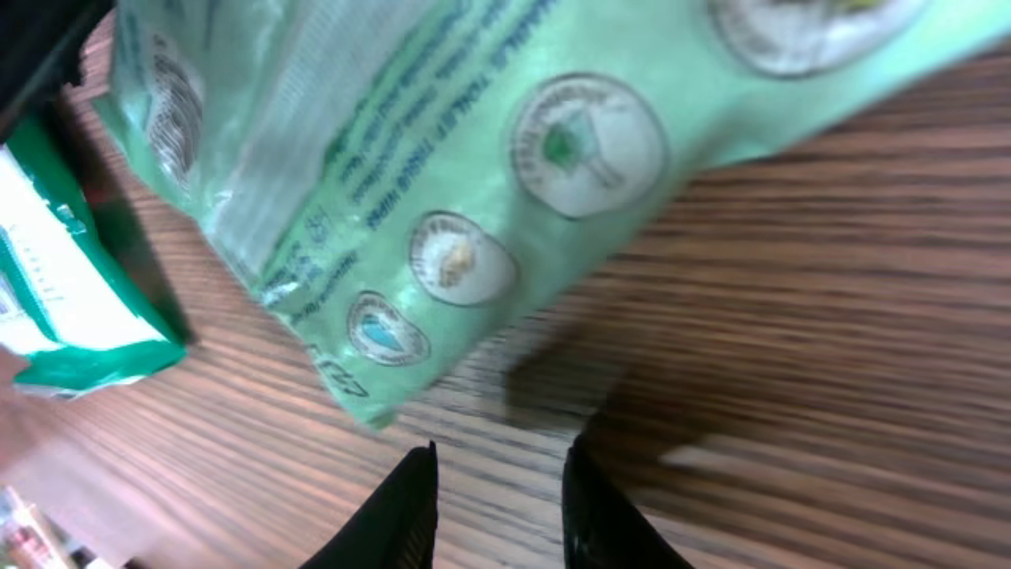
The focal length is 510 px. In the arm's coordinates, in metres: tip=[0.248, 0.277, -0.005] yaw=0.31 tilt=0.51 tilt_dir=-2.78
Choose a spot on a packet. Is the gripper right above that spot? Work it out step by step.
Packet: pixel (82, 324)
Spot straight below the gripper: (518, 445)
Gap right in the image ≈ -0.156 m
Gap up in the image ≈ -0.012 m, ignoring height (the point only appears above the landing spot because of the viewpoint)
Image right, in the arm's axes = (cos(yaw), sin(yaw)) = (cos(0.31), sin(0.31)) = (0.952, 0.305)
Image up, in the arm's axes = (-sin(yaw), cos(yaw)) = (-0.305, 0.952)
Move = gap right × image right + gap up × image up = -0.156 × (0.952, 0.305) + (-0.012) × (-0.305, 0.952) = (-0.145, -0.059) m
Target = tip + move = (0.248, 0.277) + (-0.145, -0.059) = (0.103, 0.218) m
Distance to move = √((-0.145)² + (-0.059)²) = 0.157 m
Lined up (within 0.02 m)? 0.157 ≥ 0.02, so no
